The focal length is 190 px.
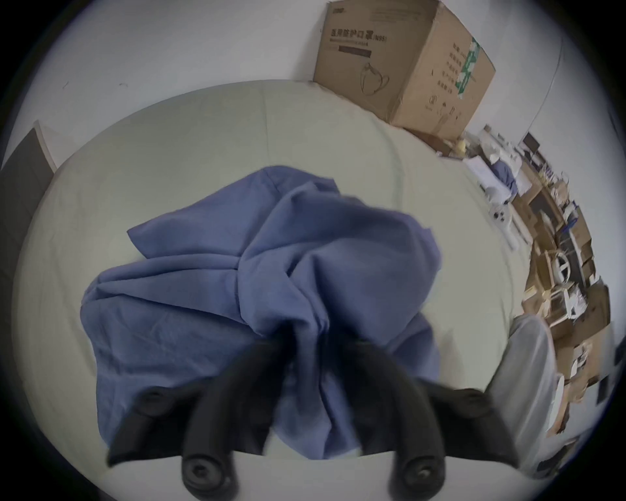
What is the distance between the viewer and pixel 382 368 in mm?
65

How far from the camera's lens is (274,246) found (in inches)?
5.85

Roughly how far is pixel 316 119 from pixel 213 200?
0.327 metres

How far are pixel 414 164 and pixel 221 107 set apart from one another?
498 millimetres

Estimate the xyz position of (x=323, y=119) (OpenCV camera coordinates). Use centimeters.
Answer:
(2.5, -31.3, 36.7)

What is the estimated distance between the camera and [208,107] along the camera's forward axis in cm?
35.5

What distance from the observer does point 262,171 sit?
0.212 metres

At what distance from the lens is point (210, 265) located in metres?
0.138

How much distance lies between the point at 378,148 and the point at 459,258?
263mm

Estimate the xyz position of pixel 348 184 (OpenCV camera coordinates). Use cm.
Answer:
(4.9, -9.3, 24.6)

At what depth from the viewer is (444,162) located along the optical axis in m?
0.402

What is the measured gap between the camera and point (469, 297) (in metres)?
0.194

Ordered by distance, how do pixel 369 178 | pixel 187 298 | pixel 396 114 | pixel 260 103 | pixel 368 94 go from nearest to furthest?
1. pixel 187 298
2. pixel 369 178
3. pixel 260 103
4. pixel 396 114
5. pixel 368 94

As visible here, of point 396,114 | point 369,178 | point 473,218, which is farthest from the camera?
point 396,114

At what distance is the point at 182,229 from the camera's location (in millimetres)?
145

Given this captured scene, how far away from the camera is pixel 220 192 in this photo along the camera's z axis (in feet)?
0.612

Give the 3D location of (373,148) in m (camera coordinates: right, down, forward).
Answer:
(0.121, -0.207, 0.325)

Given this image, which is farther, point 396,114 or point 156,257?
point 396,114

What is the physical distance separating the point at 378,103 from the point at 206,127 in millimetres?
525

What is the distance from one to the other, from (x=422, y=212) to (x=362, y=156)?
14.3 cm

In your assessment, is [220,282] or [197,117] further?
[197,117]

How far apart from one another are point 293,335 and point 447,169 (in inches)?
20.89

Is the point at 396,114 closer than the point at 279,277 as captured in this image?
No
